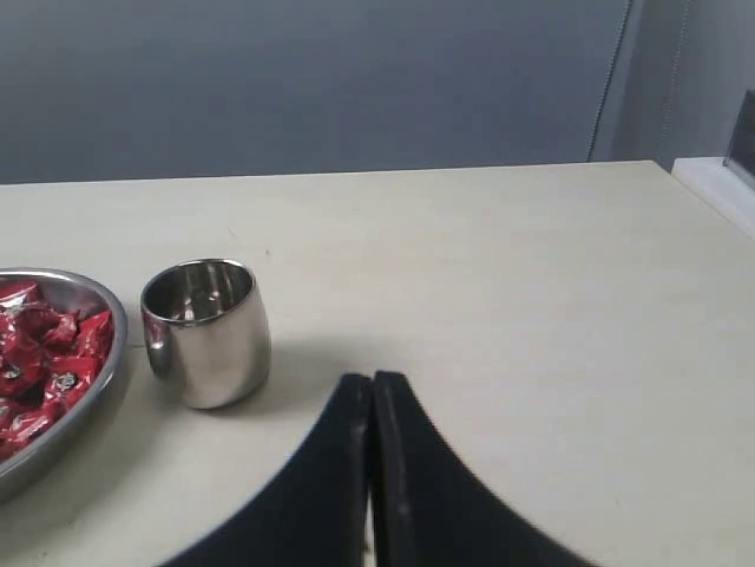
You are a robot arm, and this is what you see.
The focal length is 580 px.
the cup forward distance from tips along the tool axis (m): 0.192
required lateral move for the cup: left
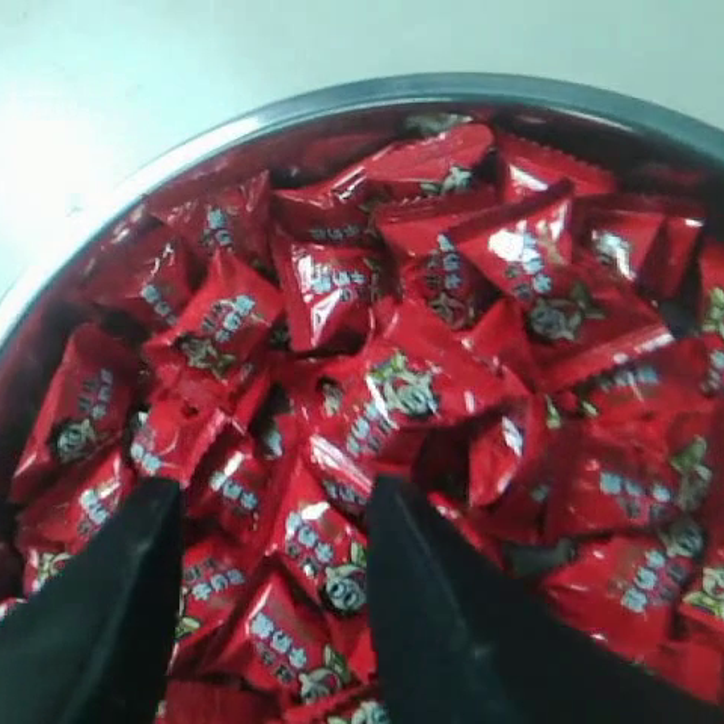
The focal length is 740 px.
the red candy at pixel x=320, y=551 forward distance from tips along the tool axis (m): 0.034
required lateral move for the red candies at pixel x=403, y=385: right
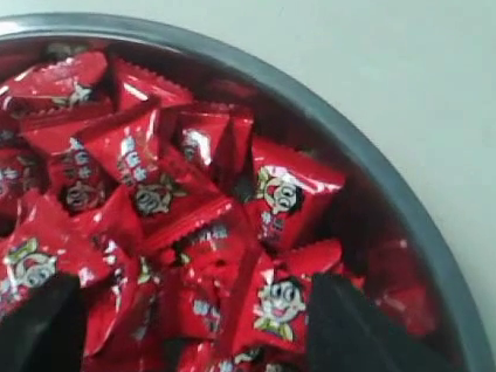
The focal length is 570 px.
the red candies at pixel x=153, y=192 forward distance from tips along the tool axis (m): 0.054
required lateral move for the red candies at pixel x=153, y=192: left
